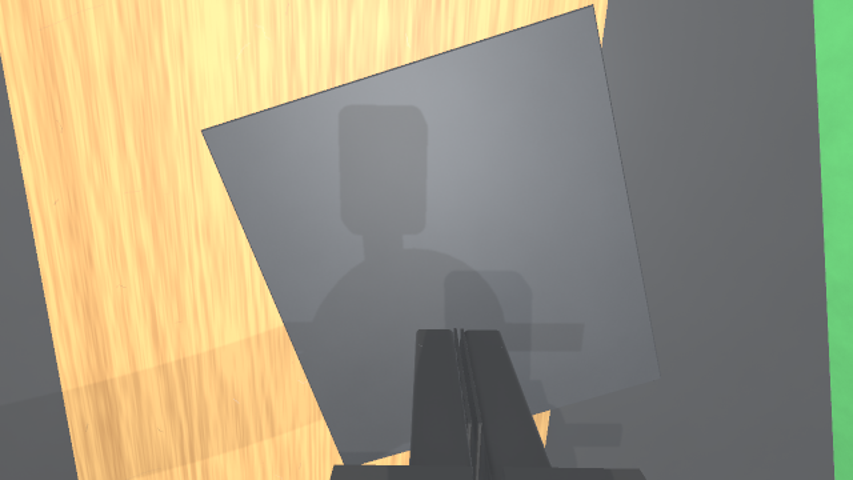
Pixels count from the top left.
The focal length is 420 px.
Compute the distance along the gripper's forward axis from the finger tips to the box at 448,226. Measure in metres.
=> 0.061
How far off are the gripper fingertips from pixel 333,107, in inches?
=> 4.0
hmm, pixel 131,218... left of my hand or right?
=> left
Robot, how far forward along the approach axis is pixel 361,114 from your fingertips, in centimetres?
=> 5.9
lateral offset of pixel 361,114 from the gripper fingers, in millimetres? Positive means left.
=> 33
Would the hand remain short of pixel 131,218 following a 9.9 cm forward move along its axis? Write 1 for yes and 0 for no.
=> 1
